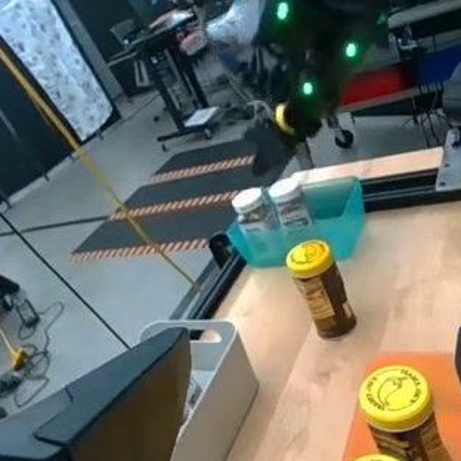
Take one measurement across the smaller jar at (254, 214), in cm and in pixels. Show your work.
Real size ≈ 6.3 cm
Edges: (246, 189), (260, 231)
Size in pixels = sqrt((260 - 246)^2 + (231 - 189)^2) = 44 px
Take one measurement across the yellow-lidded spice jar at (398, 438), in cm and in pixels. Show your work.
Real size ≈ 4.3 cm
Edges: (377, 446), (437, 426)
Size in pixels = sqrt((437 - 377)^2 + (446 - 426)^2) = 63 px
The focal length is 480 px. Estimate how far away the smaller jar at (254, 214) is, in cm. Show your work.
Depth = focal length * real size / size in pixels = 480 * 6.3 / 44 = 68.7 cm
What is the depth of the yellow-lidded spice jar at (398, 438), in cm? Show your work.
Depth = focal length * real size / size in pixels = 480 * 4.3 / 63 = 32.8 cm
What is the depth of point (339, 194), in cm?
71.7
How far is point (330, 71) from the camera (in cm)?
48.8
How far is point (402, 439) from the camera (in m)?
0.32
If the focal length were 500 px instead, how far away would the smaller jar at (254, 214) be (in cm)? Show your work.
Depth = focal length * real size / size in pixels = 500 * 6.3 / 44 = 71.6 cm
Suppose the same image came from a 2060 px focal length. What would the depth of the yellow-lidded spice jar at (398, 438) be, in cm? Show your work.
Depth = focal length * real size / size in pixels = 2060 * 4.3 / 63 = 140.6 cm
